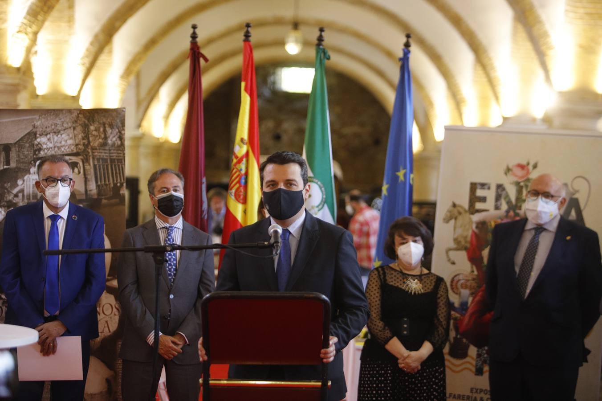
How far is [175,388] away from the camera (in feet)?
12.5

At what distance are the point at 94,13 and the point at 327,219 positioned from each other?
6.54m

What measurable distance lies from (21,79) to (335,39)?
1297cm

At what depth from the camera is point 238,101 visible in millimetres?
22953

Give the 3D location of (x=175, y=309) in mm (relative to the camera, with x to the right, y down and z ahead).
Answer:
(-729, 633, 3824)

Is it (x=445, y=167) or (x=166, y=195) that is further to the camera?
(x=445, y=167)

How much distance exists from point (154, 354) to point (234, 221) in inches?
114

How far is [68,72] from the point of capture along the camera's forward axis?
9906mm

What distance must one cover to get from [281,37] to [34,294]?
16.1 m

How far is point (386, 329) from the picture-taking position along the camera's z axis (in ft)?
13.5

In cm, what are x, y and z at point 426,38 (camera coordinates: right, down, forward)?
(259, -335, 1361)

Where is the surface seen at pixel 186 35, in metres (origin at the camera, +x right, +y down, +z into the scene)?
(-2.72, -3.93, 15.69)

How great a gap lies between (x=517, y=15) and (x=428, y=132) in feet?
34.2

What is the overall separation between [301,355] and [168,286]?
62.6 inches

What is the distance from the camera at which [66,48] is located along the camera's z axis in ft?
32.9

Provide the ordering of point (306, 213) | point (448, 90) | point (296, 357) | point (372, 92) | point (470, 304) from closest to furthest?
point (296, 357) < point (306, 213) < point (470, 304) < point (448, 90) < point (372, 92)

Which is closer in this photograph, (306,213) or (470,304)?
(306,213)

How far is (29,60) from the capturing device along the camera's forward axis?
761 centimetres

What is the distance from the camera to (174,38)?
15539mm

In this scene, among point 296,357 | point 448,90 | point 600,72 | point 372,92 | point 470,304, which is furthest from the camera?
point 372,92

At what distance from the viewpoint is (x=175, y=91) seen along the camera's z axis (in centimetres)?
1834

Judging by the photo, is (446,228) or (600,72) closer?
(446,228)

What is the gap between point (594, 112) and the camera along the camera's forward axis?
24.4 ft
